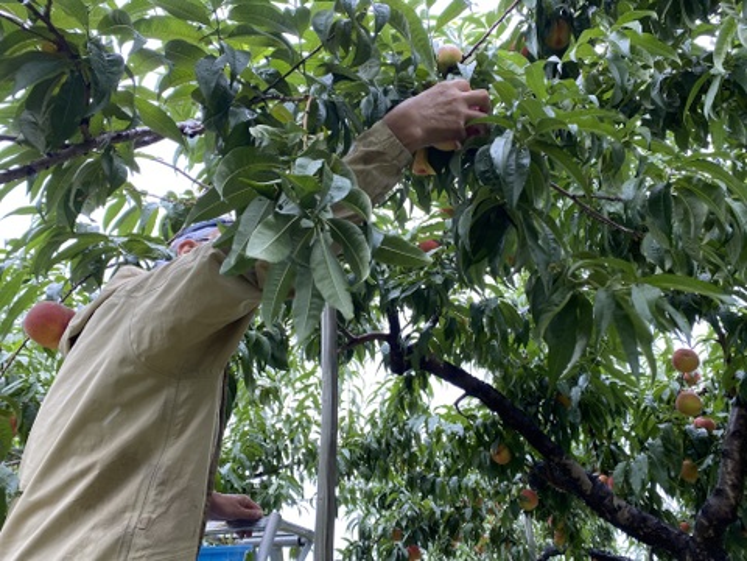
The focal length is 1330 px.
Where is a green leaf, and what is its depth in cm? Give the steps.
Position in the image: (685, 285)
Edges: (641, 278), (727, 295)
Span in the image = sqrt((727 - 641)^2 + (295 - 278)^2) = 88 px
Actual span: about 11.9 cm
Distance = focal length * actual span / span in the image = 1330 * 11.9 / 88 = 179.9 cm
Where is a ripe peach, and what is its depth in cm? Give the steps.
Position in the image: (47, 323)
Edges: (28, 337), (66, 306)
Span in the image = sqrt((66 - 28)^2 + (337 - 306)^2) = 49 px
Actual span: about 9.2 cm
Distance = focal length * actual span / span in the image = 1330 * 9.2 / 49 = 249.7 cm
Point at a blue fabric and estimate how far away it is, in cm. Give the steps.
Position in the image: (199, 231)
Edges: (170, 245), (231, 220)
Span in the image = sqrt((231 - 170)^2 + (245 - 220)^2) = 66 px
Actual span: about 11.6 cm
Distance = focal length * actual span / span in the image = 1330 * 11.6 / 66 = 233.8 cm
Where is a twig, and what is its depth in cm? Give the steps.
Position in the image: (596, 212)
Edges: (551, 184), (640, 239)
Span in the image = sqrt((640 - 551)^2 + (239 - 184)^2) = 105 px
Actual span: about 16.7 cm
Distance = focal length * actual span / span in the image = 1330 * 16.7 / 105 = 211.5 cm
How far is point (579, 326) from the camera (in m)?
1.934
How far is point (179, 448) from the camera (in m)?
1.891
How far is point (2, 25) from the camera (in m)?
1.813
